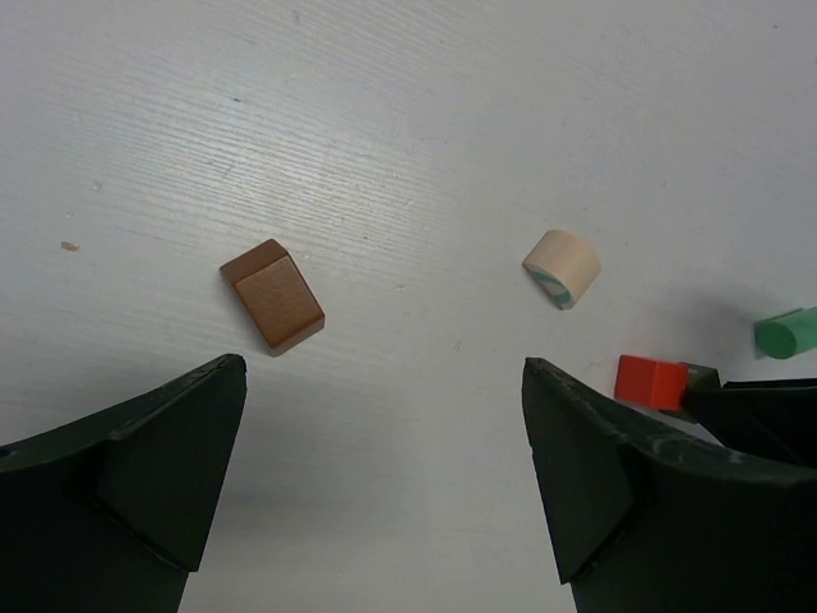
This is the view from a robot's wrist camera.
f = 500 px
**How far must I push the gripper forward so the fingertips line up with the brown block? (in inches)**
About 2.9 inches

**Must the jaws be moved left so they line up with the brown block?**
Yep

